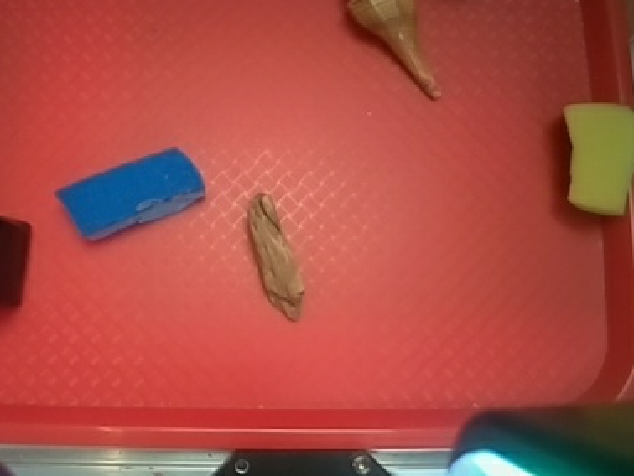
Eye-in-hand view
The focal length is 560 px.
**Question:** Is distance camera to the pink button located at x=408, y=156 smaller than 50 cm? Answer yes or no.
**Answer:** This photo doesn't show any pink button.

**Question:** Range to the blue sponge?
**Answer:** 27.8 cm.

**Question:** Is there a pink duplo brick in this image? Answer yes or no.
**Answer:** No.

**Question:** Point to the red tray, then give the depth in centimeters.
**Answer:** x=245, y=389, 28.9 cm

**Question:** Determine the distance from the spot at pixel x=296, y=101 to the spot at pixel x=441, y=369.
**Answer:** 16.9 cm.

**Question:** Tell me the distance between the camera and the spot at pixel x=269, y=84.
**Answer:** 32.1 cm.

